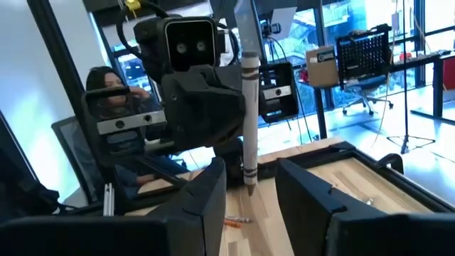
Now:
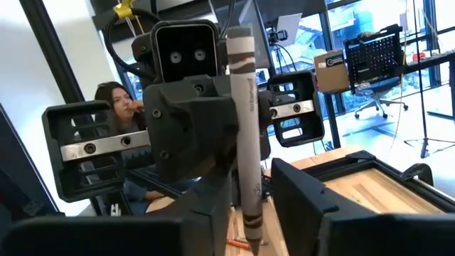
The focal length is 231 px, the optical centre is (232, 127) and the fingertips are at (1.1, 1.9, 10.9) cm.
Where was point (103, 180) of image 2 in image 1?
[128, 149]
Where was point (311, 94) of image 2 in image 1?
[290, 80]
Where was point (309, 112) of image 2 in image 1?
[287, 95]
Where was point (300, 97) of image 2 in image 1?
[280, 83]
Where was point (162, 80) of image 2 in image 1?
[170, 68]
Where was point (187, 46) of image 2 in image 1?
[190, 39]
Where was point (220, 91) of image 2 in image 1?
[224, 81]
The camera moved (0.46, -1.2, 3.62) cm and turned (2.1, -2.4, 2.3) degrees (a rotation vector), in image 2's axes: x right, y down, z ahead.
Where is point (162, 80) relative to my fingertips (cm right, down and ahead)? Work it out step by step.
Same point in image 1: (170, 68)
Lens distortion: small
With the camera's turn undone = (170, 68) rotated by (-2.1, 2.4, -2.3) degrees = (179, 80)
Disparity in x = 179 − 162 = 17 px
Pixels from centre = 179 − 232 = -53 px
Depth = (focal length × move right − pixels from centre × move ahead) ÷ disparity = (231 × 0.46 − (-53) × 3.62) ÷ 17 = (106.26 − (-191.86)) ÷ 17 = 298.12 ÷ 17 = 17.5 cm
Right of the camera = (x − centre x) × depth ÷ focal length = (162 − 232) × 17.5 ÷ 231 = -5.3 cm
Down from the camera = (y − centre y) × depth ÷ focal length = (80 − 127) × 17.5 ÷ 231 = -3.6 cm
Offset = (right, down, depth) − fingertips = (-5.3, -3.6, 17.5) − (1.1, 1.9, 10.9) = (-6.4, -5.5, 6.6) cm
Between the fingers? no
